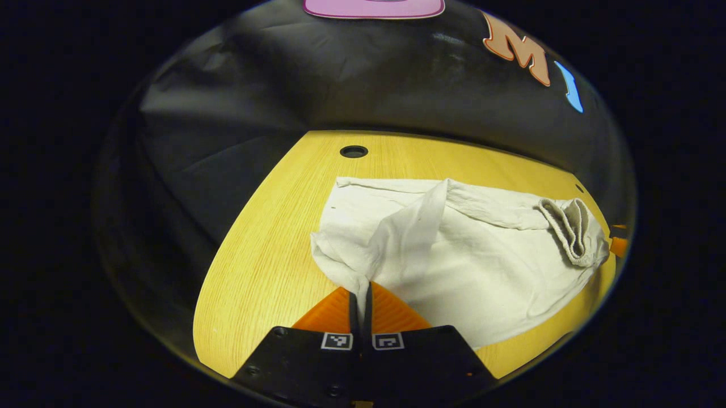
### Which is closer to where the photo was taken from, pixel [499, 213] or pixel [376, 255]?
Pixel [376, 255].

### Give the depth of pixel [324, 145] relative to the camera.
365 mm.

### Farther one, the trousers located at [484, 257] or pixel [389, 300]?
The trousers located at [484, 257].

